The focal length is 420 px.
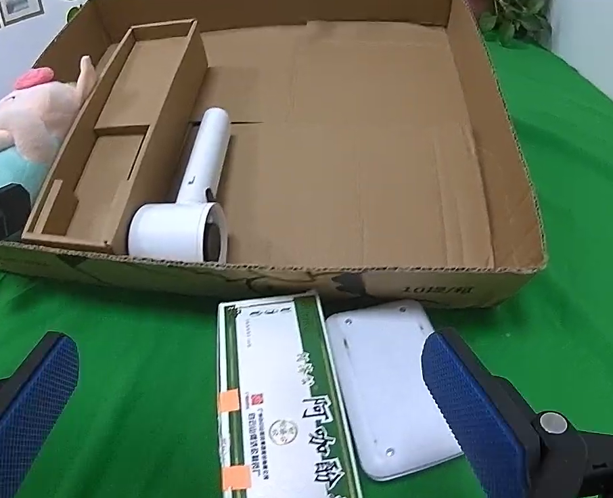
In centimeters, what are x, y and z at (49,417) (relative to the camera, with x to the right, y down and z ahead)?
(-6.1, 4.3, 8.2)

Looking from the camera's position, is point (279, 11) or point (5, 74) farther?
point (5, 74)

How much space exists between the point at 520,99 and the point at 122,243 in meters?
0.62

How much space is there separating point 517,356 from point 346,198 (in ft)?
0.59

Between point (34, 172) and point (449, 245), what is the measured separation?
1.078 feet

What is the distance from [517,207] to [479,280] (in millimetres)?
69

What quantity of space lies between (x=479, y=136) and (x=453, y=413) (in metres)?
0.31

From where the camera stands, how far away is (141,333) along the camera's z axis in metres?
0.28

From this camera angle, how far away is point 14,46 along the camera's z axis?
1.28 metres

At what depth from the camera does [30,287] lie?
0.30m

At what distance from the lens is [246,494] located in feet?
0.55

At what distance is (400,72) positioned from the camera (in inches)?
15.84

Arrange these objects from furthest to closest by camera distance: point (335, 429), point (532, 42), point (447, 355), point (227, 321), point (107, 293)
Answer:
point (532, 42) > point (107, 293) > point (227, 321) > point (335, 429) > point (447, 355)

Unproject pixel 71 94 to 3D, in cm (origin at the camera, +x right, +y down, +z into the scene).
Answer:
(-21.1, -13.9, 31.5)

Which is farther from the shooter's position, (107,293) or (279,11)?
(279,11)

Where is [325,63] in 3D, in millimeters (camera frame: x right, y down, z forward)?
(24, -196, 415)

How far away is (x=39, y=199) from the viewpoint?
270 mm

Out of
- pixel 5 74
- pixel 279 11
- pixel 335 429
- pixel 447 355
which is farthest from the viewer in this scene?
pixel 5 74

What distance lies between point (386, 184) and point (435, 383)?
24.9cm

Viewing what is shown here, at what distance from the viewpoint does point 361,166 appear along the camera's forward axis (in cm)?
34.8

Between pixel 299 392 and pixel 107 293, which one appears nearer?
pixel 299 392

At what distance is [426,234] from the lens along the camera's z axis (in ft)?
1.03

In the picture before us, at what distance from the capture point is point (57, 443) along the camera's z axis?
8.23 inches
